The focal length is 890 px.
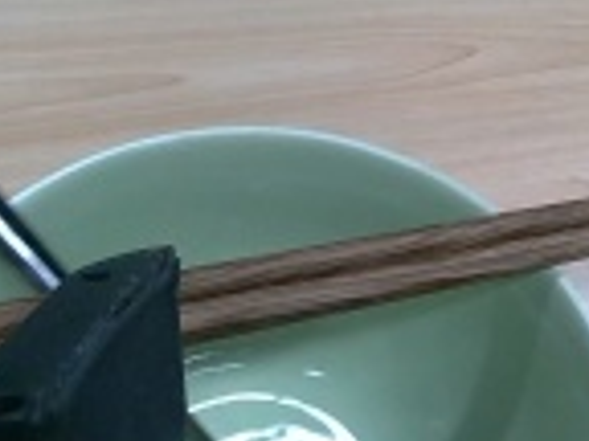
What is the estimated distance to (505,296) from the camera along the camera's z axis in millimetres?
168

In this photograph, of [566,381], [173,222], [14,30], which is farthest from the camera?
[14,30]

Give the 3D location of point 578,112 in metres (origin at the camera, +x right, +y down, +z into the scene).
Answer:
(0.094, -0.036, 0.287)

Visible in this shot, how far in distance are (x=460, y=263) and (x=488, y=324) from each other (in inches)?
1.02

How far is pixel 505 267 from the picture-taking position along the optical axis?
154 mm

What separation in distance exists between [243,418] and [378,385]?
3.1 centimetres

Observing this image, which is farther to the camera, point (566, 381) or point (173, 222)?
point (173, 222)

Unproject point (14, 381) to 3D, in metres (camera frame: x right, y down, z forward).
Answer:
(-0.022, 0.013, 0.072)

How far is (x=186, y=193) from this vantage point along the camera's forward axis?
0.174m

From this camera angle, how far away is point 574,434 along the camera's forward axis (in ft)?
0.501

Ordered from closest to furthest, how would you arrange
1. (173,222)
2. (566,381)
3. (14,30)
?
(566,381) → (173,222) → (14,30)

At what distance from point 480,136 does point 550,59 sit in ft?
0.160

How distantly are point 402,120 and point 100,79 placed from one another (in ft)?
0.301

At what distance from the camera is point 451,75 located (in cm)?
29.0

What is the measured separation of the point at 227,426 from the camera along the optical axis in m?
0.199

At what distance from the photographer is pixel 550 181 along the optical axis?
0.877 ft

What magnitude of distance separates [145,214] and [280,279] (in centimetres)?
4.2

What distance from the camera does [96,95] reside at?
10.59 inches

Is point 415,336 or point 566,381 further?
point 415,336

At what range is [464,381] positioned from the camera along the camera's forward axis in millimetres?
181

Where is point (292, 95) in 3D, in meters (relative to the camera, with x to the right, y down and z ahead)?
(0.000, -0.038, 0.278)

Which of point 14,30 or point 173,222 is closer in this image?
point 173,222

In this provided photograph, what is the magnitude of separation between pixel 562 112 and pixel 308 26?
8.8 cm
